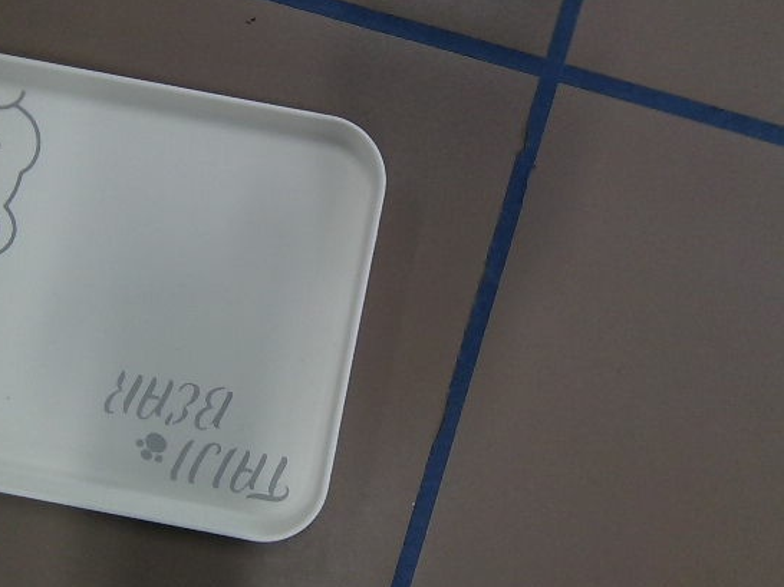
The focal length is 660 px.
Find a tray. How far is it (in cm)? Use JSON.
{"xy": [118, 266], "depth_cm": 35.3}
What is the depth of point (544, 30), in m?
0.351
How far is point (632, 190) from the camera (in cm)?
35.2
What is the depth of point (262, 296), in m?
0.353
